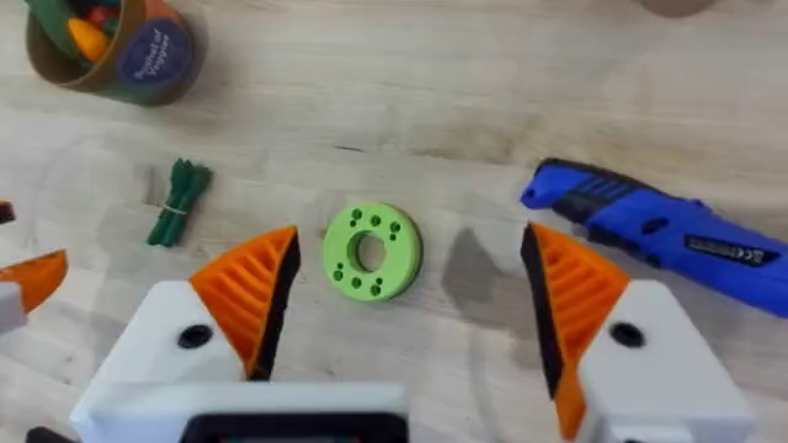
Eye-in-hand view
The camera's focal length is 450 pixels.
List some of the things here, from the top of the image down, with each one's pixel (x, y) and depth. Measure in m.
1. orange toy vegetable: [92, 43], 0.440 m
2. green cable tie bundle: [188, 181], 0.475 m
3. blue utility knife: [660, 229], 0.292 m
4. green plastic ring: [402, 265], 0.383 m

